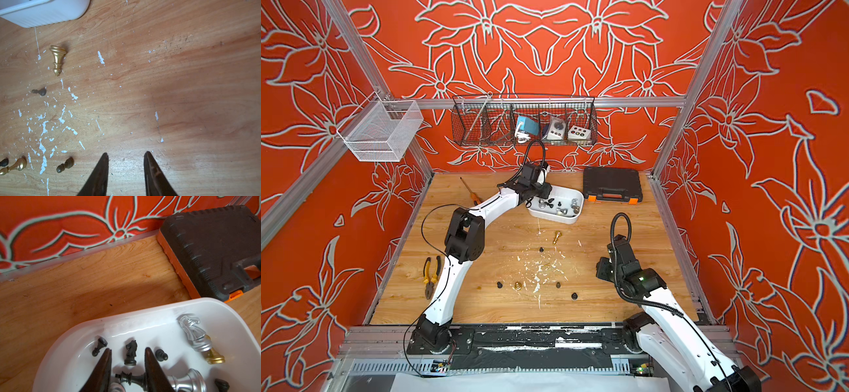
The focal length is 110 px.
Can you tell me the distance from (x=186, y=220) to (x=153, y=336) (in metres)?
0.224

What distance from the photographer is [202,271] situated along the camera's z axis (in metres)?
0.188

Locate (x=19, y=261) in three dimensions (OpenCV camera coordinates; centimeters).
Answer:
(-20.5, -5.5, 19.6)

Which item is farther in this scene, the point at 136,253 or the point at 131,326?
the point at 136,253

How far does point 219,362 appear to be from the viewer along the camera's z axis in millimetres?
167

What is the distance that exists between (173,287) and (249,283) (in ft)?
0.389

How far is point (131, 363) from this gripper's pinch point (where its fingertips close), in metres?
0.071

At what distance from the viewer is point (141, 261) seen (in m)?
0.240

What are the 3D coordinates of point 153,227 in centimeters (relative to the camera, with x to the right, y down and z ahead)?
(6.5, -17.4, 30.3)

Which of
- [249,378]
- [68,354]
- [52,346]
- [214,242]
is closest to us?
[52,346]

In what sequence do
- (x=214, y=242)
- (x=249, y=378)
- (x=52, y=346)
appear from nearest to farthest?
(x=52, y=346), (x=249, y=378), (x=214, y=242)

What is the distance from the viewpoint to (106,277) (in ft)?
0.691

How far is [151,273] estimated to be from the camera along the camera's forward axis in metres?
0.232

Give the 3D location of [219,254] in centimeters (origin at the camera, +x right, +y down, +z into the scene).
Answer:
(16.5, -6.9, 20.5)

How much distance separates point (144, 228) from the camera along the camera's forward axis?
29.0 centimetres

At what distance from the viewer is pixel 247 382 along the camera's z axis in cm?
15.1

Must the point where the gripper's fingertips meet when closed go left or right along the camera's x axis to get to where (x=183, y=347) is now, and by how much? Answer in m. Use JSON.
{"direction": "right", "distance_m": 0.089}

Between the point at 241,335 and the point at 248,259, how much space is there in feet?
0.491

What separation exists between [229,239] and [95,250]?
282mm

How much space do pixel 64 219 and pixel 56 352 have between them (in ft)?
0.625

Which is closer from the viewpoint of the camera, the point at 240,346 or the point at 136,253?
the point at 240,346

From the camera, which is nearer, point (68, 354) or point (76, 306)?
point (68, 354)

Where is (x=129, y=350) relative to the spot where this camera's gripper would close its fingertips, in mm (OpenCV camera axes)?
(1, 29, 65)

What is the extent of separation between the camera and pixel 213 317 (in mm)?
172

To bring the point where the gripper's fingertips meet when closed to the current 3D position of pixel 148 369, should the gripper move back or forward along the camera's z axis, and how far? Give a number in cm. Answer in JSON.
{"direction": "back", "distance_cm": 2.0}

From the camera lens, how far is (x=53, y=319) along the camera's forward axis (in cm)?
16.9

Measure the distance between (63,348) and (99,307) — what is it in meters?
0.084
